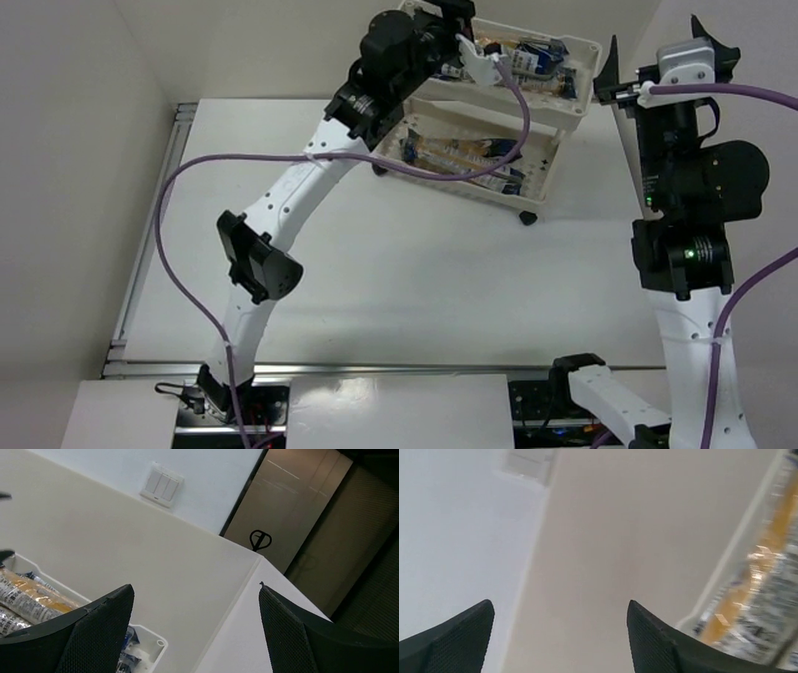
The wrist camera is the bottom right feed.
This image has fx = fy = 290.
What forward distance along the approach axis separates the fingertips from the packet located at x=770, y=593? No need to be exact. Answer in a sentence.

In the pointing direction, the distance still to close between the jaws and the packet located at x=770, y=593 is 22mm.

to reach the packet located at x=770, y=593 do the jaws go right?

yep

